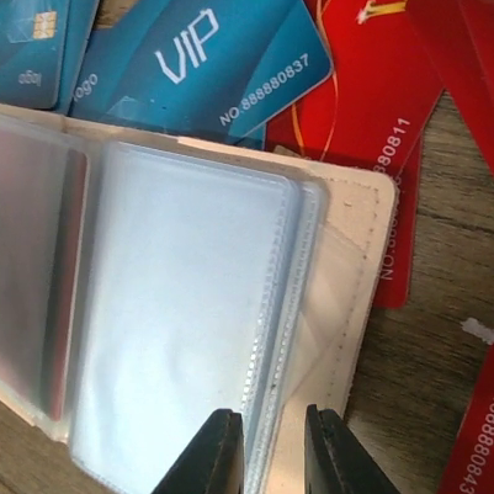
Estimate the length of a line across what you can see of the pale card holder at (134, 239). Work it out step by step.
Real size ≈ 10.2 cm
Edges: (111, 487), (181, 138)
Size in the image = sqrt((181 - 111)^2 + (487 - 138)^2) = 356 px
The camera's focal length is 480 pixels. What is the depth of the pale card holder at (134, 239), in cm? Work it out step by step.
Distance from the camera = focal length * real size / size in the image = 480 * 10.2 / 356 = 13.8 cm
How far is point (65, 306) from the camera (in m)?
0.144
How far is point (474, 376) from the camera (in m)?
0.097
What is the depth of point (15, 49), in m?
0.163
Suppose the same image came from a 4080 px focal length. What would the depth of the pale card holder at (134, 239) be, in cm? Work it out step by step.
Distance from the camera = focal length * real size / size in the image = 4080 * 10.2 / 356 = 116.9 cm
